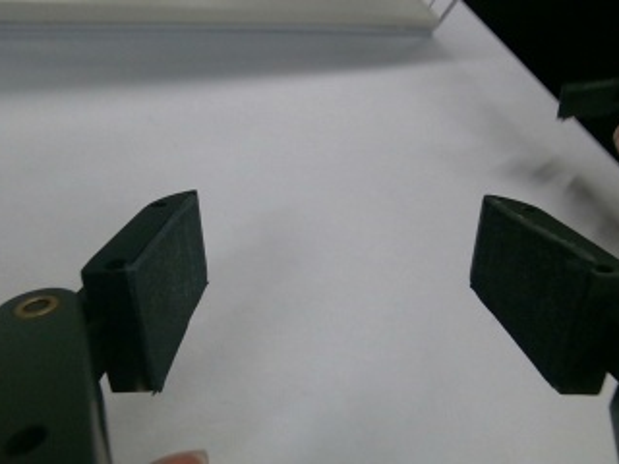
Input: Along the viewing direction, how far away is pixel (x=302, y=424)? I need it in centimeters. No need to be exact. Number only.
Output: 14
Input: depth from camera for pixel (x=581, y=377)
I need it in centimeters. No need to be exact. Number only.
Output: 8
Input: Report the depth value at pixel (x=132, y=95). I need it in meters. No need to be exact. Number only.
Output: 0.19
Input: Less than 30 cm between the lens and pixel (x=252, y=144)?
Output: Yes.
